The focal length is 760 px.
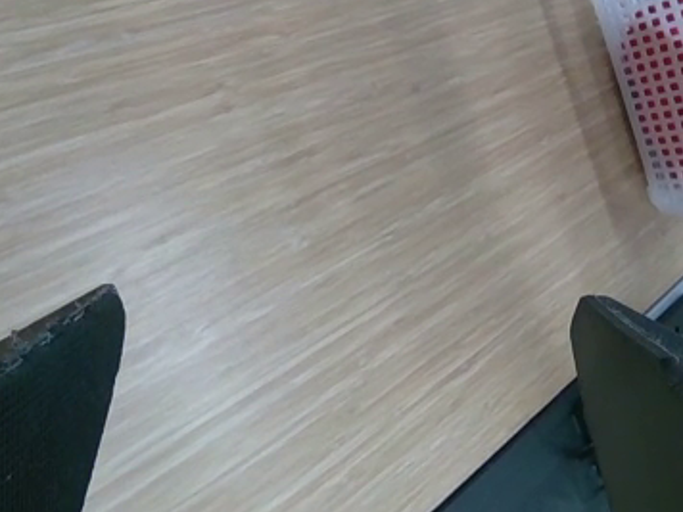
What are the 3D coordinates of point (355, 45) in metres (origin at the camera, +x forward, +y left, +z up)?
(0.463, -0.009, 0.132)

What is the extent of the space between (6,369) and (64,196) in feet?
0.873

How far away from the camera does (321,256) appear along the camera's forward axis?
1.437 feet

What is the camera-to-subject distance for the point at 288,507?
1.359 feet

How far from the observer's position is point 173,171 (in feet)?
1.264

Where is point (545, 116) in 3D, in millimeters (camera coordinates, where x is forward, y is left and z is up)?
(573, -158, 109)

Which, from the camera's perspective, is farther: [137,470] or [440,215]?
[440,215]

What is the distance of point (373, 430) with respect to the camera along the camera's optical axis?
0.452 metres

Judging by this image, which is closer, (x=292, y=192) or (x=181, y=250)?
(x=181, y=250)

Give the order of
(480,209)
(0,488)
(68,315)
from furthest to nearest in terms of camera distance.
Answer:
(480,209)
(68,315)
(0,488)

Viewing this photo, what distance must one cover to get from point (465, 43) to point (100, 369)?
44.1cm

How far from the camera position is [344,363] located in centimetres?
44.2

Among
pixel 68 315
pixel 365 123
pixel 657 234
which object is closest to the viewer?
pixel 68 315

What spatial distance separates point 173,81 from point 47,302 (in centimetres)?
12.7

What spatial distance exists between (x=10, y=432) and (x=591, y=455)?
538 mm

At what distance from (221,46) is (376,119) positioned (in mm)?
111

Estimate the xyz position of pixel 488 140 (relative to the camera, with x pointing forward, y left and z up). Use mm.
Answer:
(530, -105, 82)

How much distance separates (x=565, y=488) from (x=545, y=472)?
24 millimetres

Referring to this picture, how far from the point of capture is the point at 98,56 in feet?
1.199

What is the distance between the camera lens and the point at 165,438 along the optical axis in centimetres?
37.5

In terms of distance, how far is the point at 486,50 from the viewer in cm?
53.7

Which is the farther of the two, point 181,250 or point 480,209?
point 480,209

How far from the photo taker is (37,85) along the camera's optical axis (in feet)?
1.139
